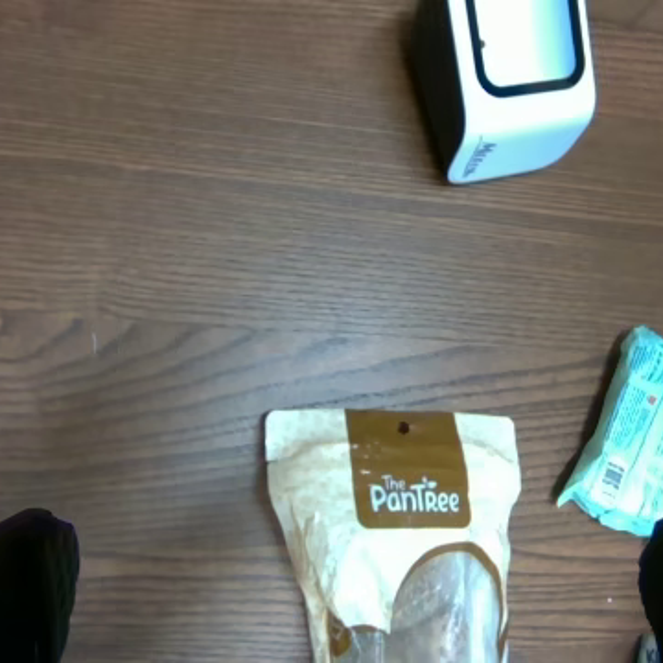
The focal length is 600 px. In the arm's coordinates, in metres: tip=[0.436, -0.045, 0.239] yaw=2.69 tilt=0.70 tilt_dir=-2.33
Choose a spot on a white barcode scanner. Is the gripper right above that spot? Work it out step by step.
White barcode scanner: pixel (501, 58)
Spot straight below the gripper: (241, 483)
Error right in the image ≈ 0.125 m
Error up in the image ≈ 0.231 m
Image right, in the arm's axes = (cos(yaw), sin(yaw)) = (cos(2.69), sin(2.69)) = (-0.900, 0.436)
Image up, in the arm's axes = (-sin(yaw), cos(yaw)) = (-0.436, -0.900)
Move = error right × image right + error up × image up = 0.125 × (-0.900, 0.436) + 0.231 × (-0.436, -0.900) = (-0.213, -0.153) m
New position = tip + move = (0.436, -0.045) + (-0.213, -0.153) = (0.223, -0.198) m
Distance to move = √((-0.213)² + (-0.153)²) = 0.262 m
Lined up (within 0.02 m)? 0.262 ≥ 0.02, so no
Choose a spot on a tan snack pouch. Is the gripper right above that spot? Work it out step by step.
Tan snack pouch: pixel (395, 481)
Spot straight below the gripper: (241, 483)
Error right in the image ≈ 0.078 m
Error up in the image ≈ 0.002 m
Image right, in the arm's axes = (cos(yaw), sin(yaw)) = (cos(2.69), sin(2.69)) = (-0.900, 0.436)
Image up, in the arm's axes = (-sin(yaw), cos(yaw)) = (-0.436, -0.900)
Move = error right × image right + error up × image up = 0.078 × (-0.900, 0.436) + 0.002 × (-0.436, -0.900) = (-0.071, 0.032) m
New position = tip + move = (0.436, -0.045) + (-0.071, 0.032) = (0.365, -0.013) m
Distance to move = √((-0.071)² + 0.032²) = 0.078 m
Lined up (within 0.02 m)? 0.078 ≥ 0.02, so no
